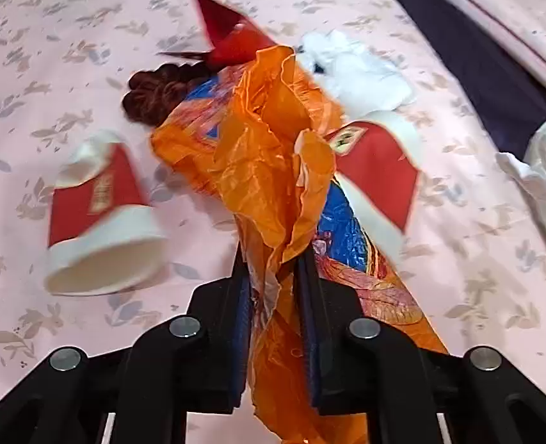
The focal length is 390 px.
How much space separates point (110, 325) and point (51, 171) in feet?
0.396

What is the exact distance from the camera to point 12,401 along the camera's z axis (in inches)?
2.18

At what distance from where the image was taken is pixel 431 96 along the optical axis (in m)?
0.342

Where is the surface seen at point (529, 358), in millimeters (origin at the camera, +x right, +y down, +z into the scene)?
(181, 108, 230)

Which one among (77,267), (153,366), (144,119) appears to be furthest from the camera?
(144,119)

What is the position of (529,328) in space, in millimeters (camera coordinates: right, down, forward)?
(187, 88, 242)

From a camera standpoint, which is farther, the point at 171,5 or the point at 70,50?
the point at 171,5

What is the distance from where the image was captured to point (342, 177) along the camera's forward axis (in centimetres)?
21.8

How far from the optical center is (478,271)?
0.855 ft

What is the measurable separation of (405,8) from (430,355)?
773mm

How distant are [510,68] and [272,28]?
430mm

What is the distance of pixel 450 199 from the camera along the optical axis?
289 millimetres

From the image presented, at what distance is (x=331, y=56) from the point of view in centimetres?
31.6

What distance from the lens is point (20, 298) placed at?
208 millimetres

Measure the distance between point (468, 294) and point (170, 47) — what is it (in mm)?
326

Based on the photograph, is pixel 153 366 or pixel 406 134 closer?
pixel 153 366

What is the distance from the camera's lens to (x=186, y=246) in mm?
244

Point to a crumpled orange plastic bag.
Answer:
(267, 143)
